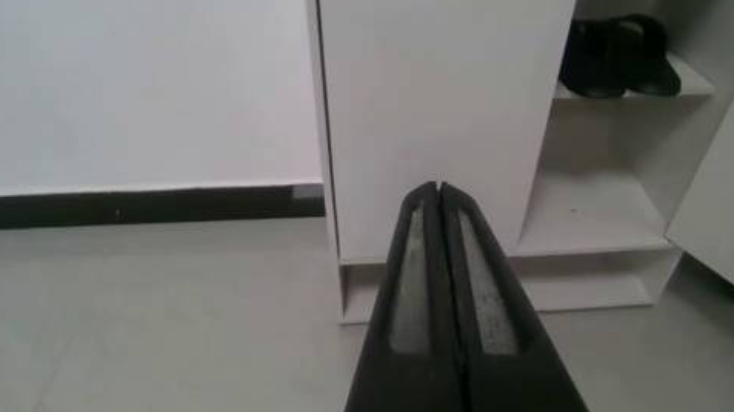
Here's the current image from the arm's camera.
closer to camera: the surface at 596,369 or the surface at 231,172? Tell me briefly. -> The surface at 596,369, by the look of it.
How far does the surface at 217,322 lie from the point of view of this shot? Tell me briefly. -> Maybe 75.2 centimeters.
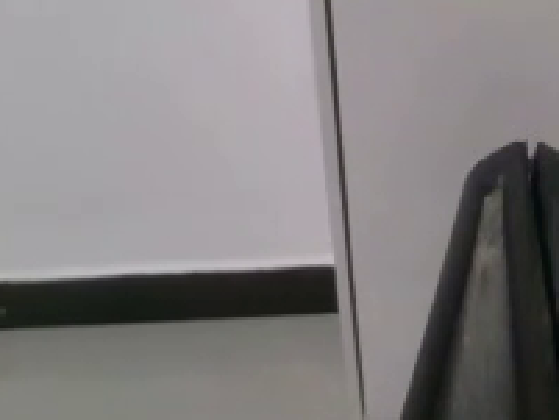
closer to camera: the surface at 204,229 or the surface at 504,29? Tell me briefly. -> The surface at 504,29, by the look of it.
How far does the surface at 382,265 lie from the point of view of this shot? Tell me briefly. -> Maybe 62.0 centimeters.
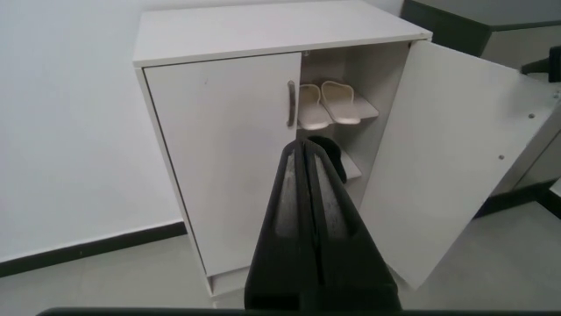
closer to camera: the surface at 145,190 or the surface at 422,233? Tell me briefly. -> The surface at 422,233, by the look of it.
How far does the surface at 543,196 lie from the point of view of this shot? Tell me briefly. -> Maybe 139.7 centimeters.
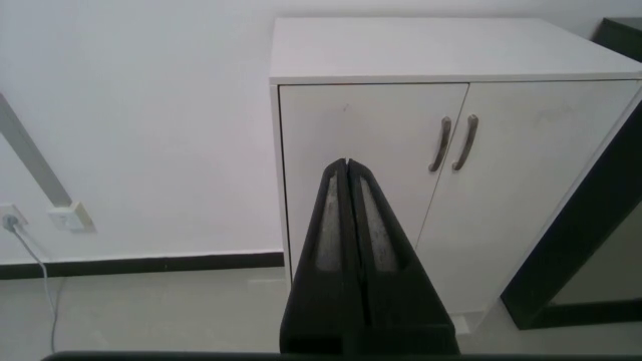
closer to camera: the surface at 123,104 or the surface at 420,197? Tell me briefly. -> The surface at 420,197, by the look of it.
How far does the surface at 48,54 lie from the point of view of this shot? Tell me briefly. -> Maybe 57.8 centimeters.
